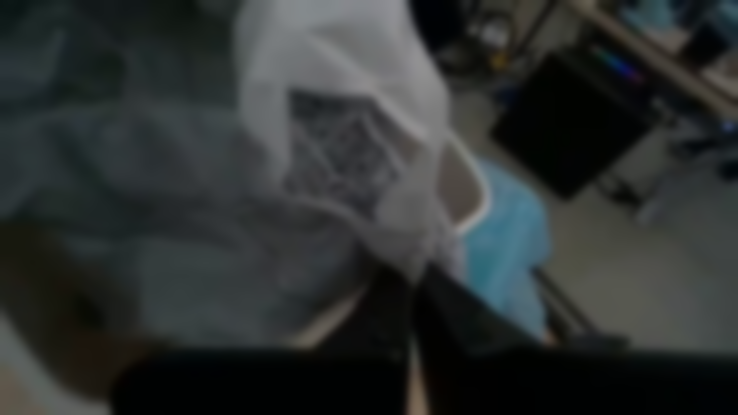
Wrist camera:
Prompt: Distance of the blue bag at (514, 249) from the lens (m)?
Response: It's roughly 0.35 metres from the lens.

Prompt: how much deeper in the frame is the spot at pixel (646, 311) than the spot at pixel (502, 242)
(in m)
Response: Roughly 1.42 metres.

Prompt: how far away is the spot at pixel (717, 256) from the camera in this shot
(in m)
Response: That's 2.23 metres.

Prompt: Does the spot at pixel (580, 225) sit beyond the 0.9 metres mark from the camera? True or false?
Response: true

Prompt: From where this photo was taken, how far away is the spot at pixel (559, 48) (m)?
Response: The depth is 1.79 metres.

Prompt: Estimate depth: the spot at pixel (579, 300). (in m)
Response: Approximately 1.68 metres.

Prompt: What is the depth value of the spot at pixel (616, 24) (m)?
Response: It's roughly 1.83 metres from the lens.

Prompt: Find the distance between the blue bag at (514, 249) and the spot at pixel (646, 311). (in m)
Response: It comes to 1.90 metres.

